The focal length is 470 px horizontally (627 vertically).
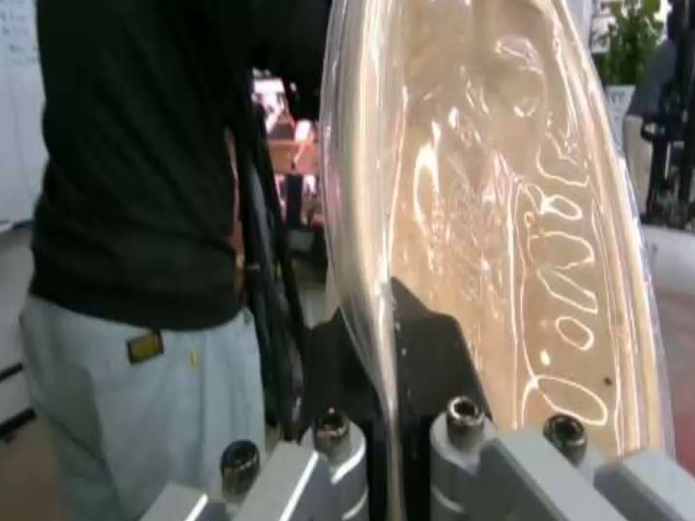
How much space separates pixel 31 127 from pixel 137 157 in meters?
1.926

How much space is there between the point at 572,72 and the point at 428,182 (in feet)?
0.219

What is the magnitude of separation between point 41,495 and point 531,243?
2400 mm

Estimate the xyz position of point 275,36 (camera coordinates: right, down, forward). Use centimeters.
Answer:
(-9.5, -22.2, 62.5)

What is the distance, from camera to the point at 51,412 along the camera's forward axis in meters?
0.726

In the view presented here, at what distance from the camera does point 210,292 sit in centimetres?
73.9

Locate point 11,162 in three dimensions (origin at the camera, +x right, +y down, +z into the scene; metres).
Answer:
(-1.528, -0.333, 2.092)

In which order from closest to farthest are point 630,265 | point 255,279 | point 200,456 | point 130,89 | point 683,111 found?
point 630,265 < point 130,89 < point 200,456 < point 255,279 < point 683,111

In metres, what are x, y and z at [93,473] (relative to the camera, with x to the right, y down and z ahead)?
(-0.417, 0.262, 0.752)

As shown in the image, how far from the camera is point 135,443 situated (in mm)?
704

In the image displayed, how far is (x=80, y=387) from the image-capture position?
0.680 m

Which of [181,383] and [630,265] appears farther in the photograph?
[181,383]

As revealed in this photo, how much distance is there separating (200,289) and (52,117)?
27.4cm

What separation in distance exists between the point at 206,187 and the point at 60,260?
215 millimetres

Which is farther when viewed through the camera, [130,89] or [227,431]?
[227,431]

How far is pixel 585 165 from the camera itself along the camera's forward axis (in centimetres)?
18.7

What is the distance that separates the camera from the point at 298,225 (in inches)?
56.65

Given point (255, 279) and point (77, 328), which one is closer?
point (77, 328)

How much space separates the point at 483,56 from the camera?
0.617 ft

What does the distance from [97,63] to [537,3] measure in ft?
1.982

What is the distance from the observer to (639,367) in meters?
0.170

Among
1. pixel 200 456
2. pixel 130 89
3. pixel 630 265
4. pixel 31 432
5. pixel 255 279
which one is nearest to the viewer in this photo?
pixel 630 265

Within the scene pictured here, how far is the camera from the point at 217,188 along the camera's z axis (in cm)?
73.3
